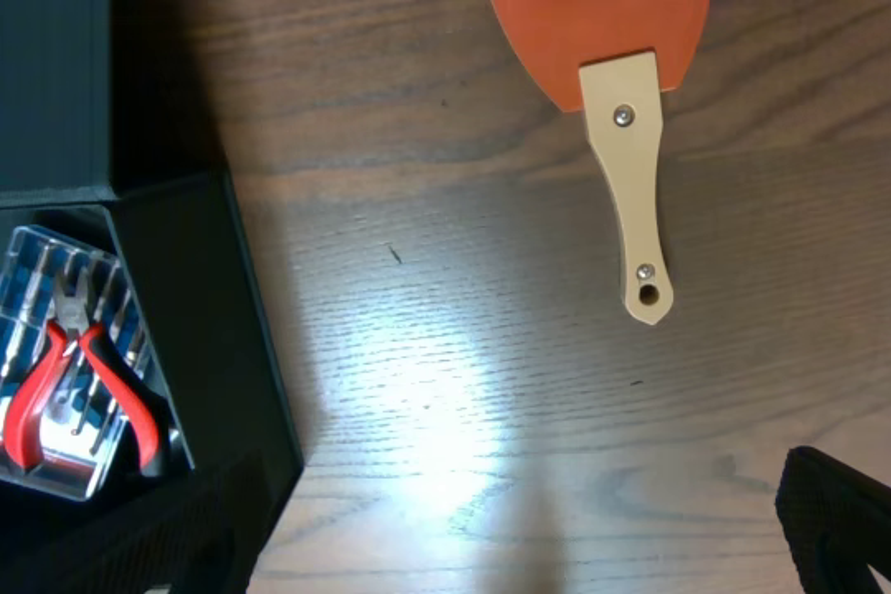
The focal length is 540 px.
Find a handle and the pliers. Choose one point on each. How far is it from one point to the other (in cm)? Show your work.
Handle: pixel (617, 81), depth ~ 23.2 cm
Pliers: pixel (71, 330), depth ~ 25.4 cm
Offset in the image plane ~ 28.0 cm
Depth offset = 25.4 - 23.2 = 2.2 cm
Distance = sqrt(offset in the image plane**2 + depth offset**2) = sqrt(28.0**2 + 2.2**2) = 28.1 cm
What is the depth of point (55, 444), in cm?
27.3
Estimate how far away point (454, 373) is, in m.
0.300
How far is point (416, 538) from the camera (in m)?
0.342
